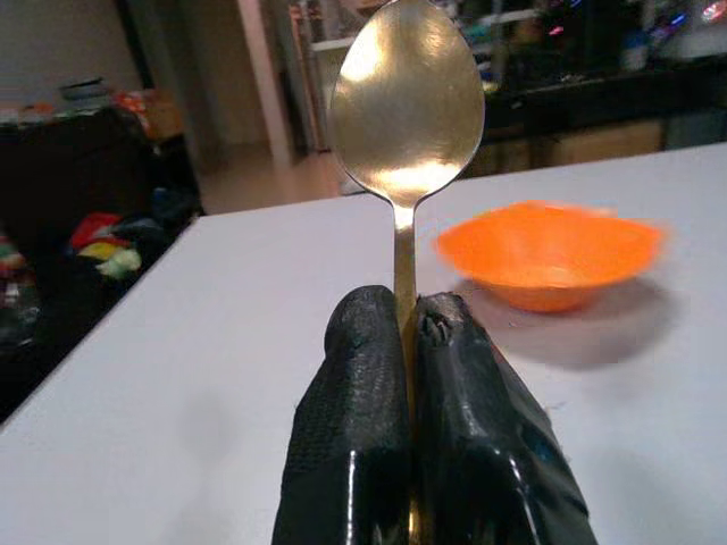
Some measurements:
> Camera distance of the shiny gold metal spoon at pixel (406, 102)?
121 millimeters.
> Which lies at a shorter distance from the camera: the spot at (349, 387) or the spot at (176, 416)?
The spot at (349, 387).
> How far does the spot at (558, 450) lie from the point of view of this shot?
65 millimeters.
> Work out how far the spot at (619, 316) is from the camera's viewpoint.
411 millimeters.
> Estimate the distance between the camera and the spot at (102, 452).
354 millimeters.
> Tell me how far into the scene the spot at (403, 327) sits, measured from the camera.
93 millimeters.
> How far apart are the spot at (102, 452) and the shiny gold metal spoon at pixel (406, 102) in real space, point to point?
365 millimeters.
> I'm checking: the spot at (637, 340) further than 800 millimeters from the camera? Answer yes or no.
No.
